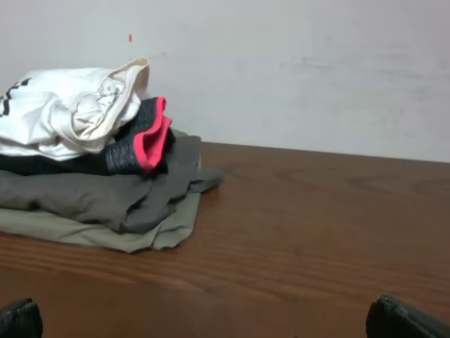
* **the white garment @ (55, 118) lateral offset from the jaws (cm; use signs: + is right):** -16.9
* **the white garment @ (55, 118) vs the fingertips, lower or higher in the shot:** higher
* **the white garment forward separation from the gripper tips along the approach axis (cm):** 31.4
